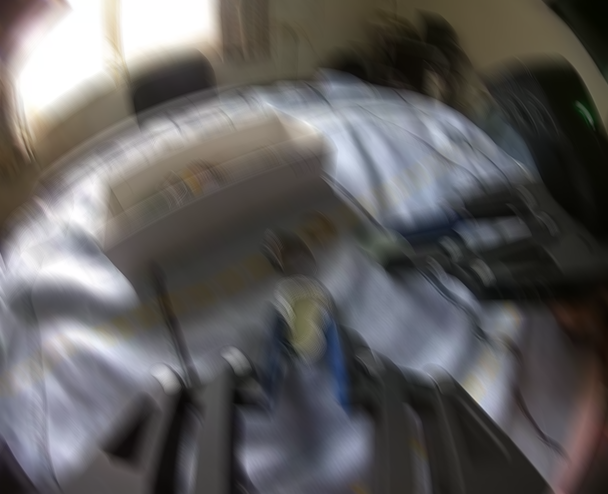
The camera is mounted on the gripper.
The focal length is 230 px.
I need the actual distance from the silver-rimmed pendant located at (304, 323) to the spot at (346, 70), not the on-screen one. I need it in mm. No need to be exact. About 1601 mm.
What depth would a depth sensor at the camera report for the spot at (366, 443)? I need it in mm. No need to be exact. It's about 83 mm away.
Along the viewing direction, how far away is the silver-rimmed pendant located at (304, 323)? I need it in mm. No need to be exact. Around 121 mm.
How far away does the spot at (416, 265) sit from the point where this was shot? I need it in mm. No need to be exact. Around 122 mm.
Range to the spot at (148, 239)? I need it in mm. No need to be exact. It's 127 mm away.
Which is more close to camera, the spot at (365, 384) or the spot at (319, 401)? The spot at (365, 384) is closer to the camera.
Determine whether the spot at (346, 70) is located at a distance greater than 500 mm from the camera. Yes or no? yes
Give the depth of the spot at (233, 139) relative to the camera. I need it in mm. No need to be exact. 208 mm, roughly.
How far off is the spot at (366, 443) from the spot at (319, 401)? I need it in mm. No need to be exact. Roughly 33 mm.
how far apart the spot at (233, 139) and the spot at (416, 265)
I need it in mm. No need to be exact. It comes to 203 mm.
